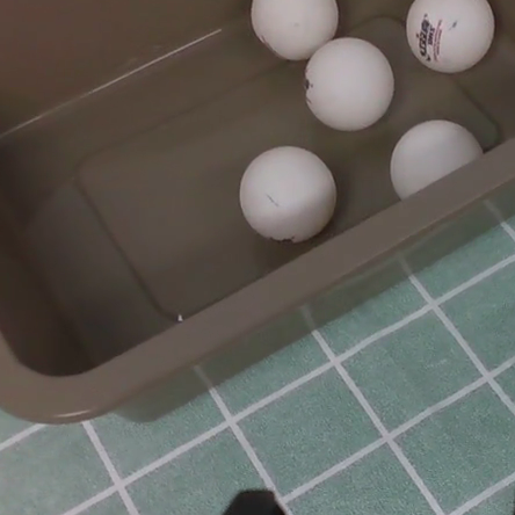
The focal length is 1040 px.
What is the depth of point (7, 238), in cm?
44.8
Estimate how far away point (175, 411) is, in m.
0.413
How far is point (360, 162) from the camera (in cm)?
47.1
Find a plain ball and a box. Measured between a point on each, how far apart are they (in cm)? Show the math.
Plain ball: pixel (285, 194), depth ≈ 42.8 cm
Box: pixel (59, 89), depth ≈ 48.5 cm
Offset in the image plane ≈ 12.2 cm
Depth offset = 48.5 − 42.8 = 5.7 cm
Straight-line distance = √(offset in the image plane² + depth offset²) = √(12.2² + 5.7²) = 13.5 cm
